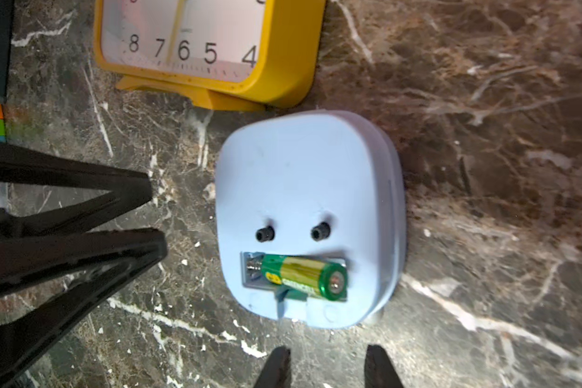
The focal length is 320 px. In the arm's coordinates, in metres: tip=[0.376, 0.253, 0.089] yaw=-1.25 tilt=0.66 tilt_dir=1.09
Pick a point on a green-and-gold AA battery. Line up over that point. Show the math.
Green-and-gold AA battery: pixel (311, 276)
Where the gripper would land: (369, 315)
Offset right in the picture ~ -0.022 m
Offset up in the picture ~ 0.014 m
Picture right, in the arm's axes = (cos(yaw), sin(yaw)) = (cos(-1.25), sin(-1.25)) = (0.315, -0.949)
Picture up, in the arm's axes = (-sin(yaw), cos(yaw)) = (0.949, 0.315)
Move = offset right * picture right + offset up * picture up = -0.022 * (0.315, -0.949) + 0.014 * (0.949, 0.315) = (0.006, 0.025) m
New position = tip + move = (0.376, 0.253) + (0.006, 0.025) = (0.382, 0.278) m
Length of the move = sqrt(0.006**2 + 0.025**2) = 0.026 m
Lined up to begin with (within 0.02 m)? 0.026 >= 0.02, so no
